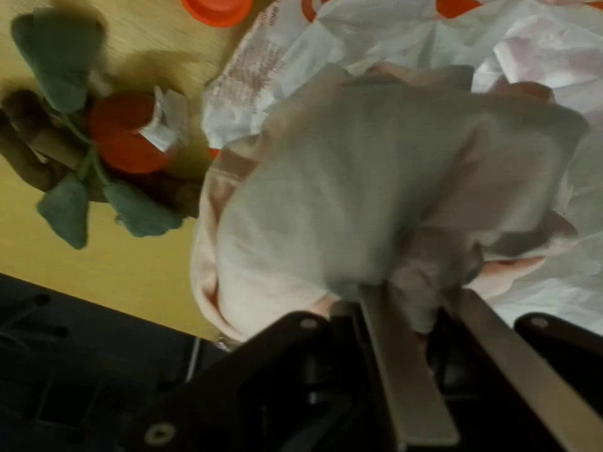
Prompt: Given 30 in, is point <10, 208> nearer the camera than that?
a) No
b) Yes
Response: b

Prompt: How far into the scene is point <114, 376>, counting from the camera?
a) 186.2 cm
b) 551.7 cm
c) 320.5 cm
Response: c

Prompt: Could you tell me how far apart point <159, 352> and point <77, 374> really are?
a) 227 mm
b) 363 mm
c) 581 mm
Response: c

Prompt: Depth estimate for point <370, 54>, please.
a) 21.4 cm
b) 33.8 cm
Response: b

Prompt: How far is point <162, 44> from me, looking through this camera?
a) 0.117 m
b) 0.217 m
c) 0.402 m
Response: c

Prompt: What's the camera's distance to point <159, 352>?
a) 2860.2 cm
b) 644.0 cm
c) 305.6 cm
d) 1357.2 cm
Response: c

